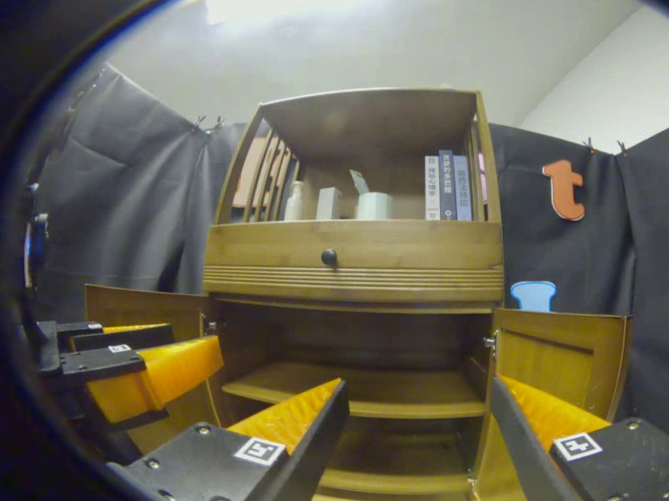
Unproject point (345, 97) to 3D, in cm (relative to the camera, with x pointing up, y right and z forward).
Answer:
(43.8, -0.6, 59.5)

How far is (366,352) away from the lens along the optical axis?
2.214ft

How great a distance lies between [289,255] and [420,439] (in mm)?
664

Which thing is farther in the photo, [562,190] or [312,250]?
[562,190]

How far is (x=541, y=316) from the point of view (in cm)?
21.1

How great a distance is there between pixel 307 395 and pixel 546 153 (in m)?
1.149

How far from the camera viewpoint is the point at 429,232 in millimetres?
393

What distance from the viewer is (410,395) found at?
0.438m

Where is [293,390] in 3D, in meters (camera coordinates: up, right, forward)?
(-0.318, -0.105, 0.496)

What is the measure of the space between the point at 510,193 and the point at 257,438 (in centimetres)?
93.5

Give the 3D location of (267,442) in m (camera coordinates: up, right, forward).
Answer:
(-0.078, -0.033, 0.077)

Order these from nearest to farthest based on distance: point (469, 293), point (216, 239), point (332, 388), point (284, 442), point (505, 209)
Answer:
1. point (284, 442)
2. point (332, 388)
3. point (469, 293)
4. point (216, 239)
5. point (505, 209)

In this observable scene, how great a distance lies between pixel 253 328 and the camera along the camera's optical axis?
646 millimetres

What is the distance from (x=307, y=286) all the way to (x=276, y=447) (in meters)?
0.348

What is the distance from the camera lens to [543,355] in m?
0.200

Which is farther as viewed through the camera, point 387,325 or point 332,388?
point 387,325

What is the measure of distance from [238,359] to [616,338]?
65.2 cm

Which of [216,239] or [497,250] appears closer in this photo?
[497,250]

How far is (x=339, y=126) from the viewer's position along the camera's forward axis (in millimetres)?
733

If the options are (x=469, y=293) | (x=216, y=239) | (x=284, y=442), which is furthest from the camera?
(x=216, y=239)

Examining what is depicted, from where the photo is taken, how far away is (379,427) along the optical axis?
658 millimetres

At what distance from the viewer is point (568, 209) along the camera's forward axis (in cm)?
65.2

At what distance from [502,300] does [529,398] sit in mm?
287
